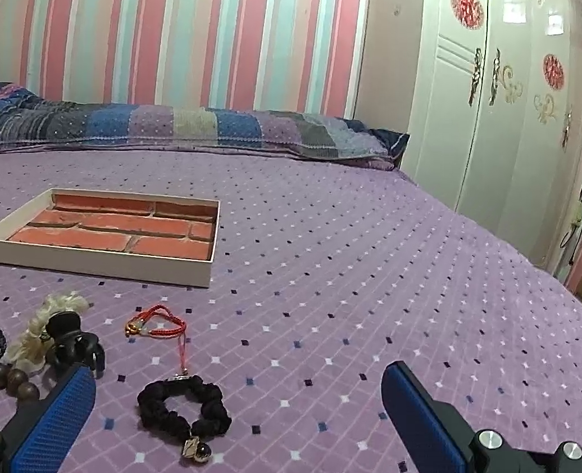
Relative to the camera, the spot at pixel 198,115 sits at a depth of 1248 mm.
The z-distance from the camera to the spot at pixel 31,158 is 909 mm.
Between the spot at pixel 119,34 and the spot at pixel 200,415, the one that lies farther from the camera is the spot at pixel 119,34.
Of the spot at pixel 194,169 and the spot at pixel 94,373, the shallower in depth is the spot at pixel 94,373.
